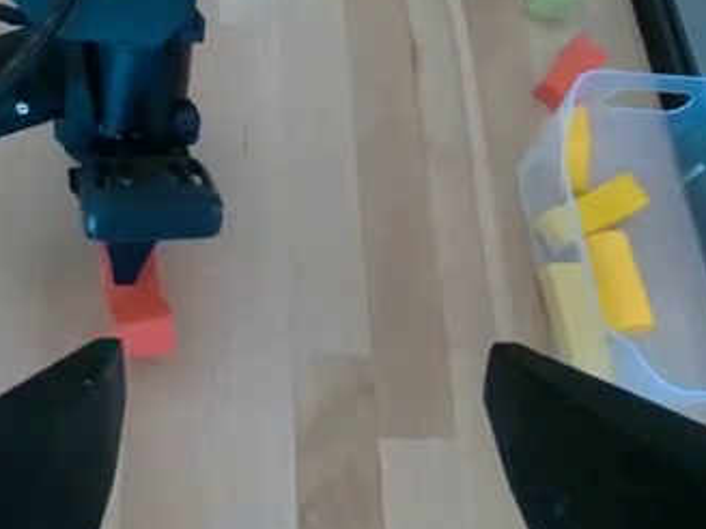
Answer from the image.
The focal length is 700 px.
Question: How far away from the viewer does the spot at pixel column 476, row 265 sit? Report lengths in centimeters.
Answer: 46.5

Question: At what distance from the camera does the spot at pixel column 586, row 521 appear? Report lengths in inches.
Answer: 3.4

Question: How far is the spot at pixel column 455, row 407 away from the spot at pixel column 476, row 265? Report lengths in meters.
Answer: 0.096

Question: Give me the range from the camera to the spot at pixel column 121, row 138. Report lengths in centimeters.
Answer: 28.0

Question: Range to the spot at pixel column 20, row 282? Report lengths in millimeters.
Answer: 370

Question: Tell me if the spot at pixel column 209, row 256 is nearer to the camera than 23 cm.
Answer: no

